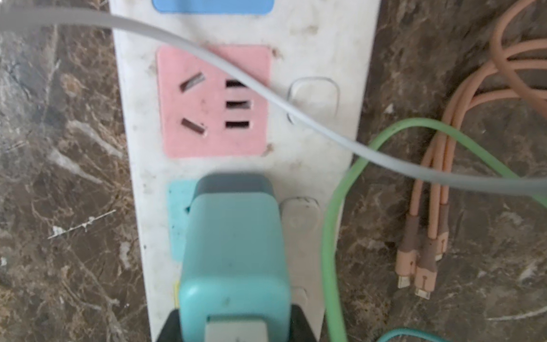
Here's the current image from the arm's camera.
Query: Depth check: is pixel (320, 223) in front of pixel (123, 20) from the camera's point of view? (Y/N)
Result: N
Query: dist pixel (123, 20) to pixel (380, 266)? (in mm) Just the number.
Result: 172
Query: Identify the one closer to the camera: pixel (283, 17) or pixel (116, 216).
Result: pixel (283, 17)
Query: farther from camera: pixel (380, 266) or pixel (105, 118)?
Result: pixel (380, 266)
